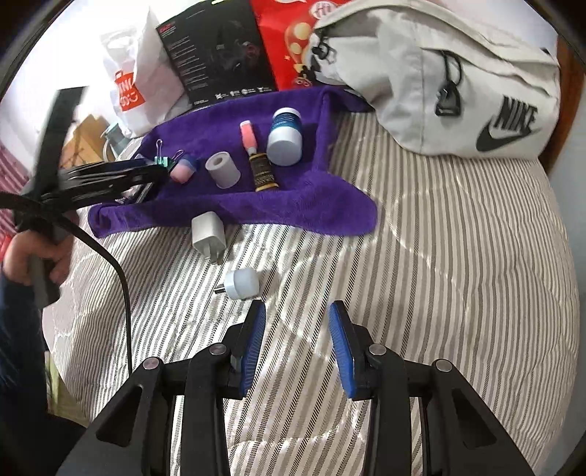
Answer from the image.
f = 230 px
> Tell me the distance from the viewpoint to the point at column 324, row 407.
12.6 centimeters
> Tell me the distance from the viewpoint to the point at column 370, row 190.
20.2 centimeters
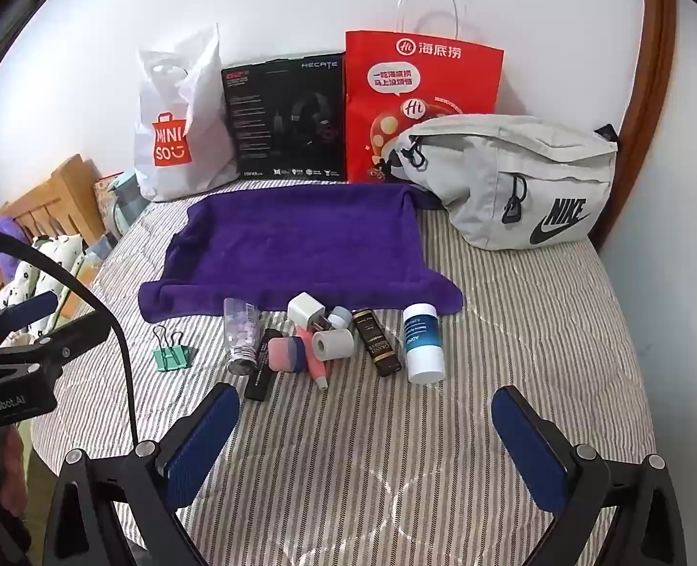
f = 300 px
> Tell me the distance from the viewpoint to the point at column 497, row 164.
30.3 centimeters
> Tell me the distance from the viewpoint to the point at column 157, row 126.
39.3 centimeters
